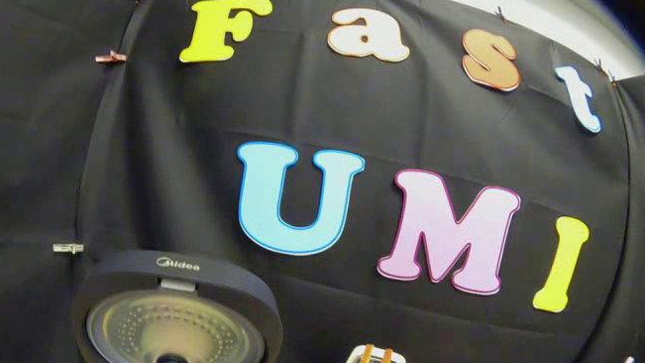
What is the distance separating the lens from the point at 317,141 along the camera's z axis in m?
0.828

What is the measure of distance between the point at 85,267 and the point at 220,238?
18.71 inches

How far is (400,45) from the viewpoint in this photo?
0.847 m

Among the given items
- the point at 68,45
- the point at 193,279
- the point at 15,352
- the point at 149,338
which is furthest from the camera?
the point at 68,45

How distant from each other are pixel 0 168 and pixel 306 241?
0.832 m

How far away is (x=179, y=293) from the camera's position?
0.237 m

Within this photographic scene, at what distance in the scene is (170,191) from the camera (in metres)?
0.805

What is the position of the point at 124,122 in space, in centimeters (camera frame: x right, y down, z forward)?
(-61.8, -24.7, 87.2)

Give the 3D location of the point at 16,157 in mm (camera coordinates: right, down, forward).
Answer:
(-767, -120, 536)

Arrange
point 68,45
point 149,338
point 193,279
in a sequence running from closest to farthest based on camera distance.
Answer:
point 193,279
point 149,338
point 68,45

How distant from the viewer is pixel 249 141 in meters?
0.843

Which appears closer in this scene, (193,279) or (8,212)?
(193,279)

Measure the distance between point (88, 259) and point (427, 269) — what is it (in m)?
0.996

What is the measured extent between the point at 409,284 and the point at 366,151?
1.270 ft

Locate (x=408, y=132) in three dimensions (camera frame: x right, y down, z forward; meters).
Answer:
(0.233, -0.149, 0.811)

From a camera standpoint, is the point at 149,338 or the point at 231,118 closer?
the point at 149,338

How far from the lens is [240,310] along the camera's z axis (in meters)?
0.254

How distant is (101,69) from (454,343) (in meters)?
1.448

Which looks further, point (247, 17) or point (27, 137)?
point (247, 17)

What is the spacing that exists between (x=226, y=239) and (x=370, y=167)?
43.4 cm

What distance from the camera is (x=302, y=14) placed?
3.003 ft

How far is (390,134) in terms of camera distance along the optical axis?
815 mm

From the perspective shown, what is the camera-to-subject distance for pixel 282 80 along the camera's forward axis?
87.2 cm
